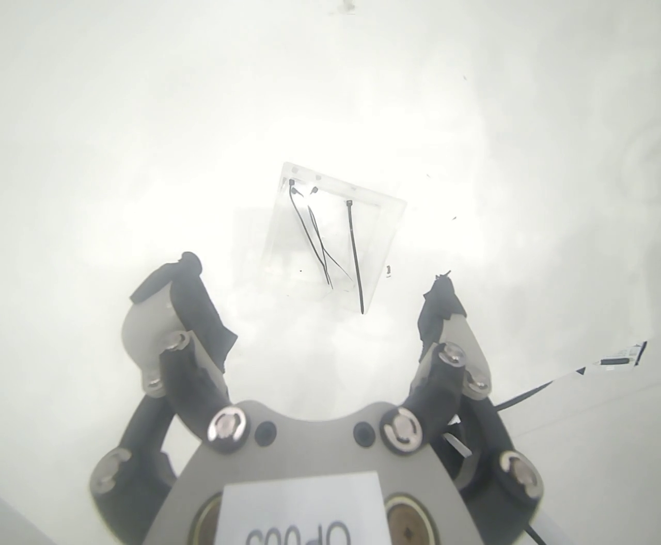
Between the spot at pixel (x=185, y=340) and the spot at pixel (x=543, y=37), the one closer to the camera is the spot at pixel (x=185, y=340).
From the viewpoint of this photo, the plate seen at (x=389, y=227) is 21 cm away.
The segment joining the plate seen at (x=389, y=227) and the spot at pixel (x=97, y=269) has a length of 26 cm.
